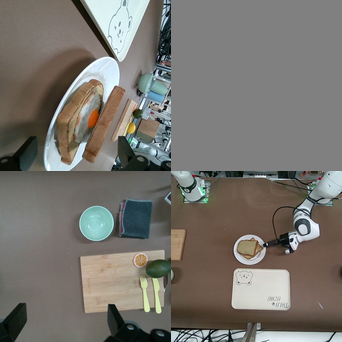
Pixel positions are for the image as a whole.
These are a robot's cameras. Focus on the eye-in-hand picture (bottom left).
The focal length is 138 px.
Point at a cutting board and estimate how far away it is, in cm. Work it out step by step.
Position in the image: (115, 281)
Edge pixels: (121, 253), (126, 310)
Size in pixels = √((126 − 121)² + (310 − 253)²) = 57 px
Actual size ≈ 23.8 cm
Depth = focal length × actual size ÷ size in pixels = 138 × 23.8 ÷ 57 = 57.6 cm
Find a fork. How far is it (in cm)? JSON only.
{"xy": [145, 294], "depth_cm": 55.0}
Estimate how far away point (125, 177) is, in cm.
50.3
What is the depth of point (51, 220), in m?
0.526
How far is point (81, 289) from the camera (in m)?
0.565
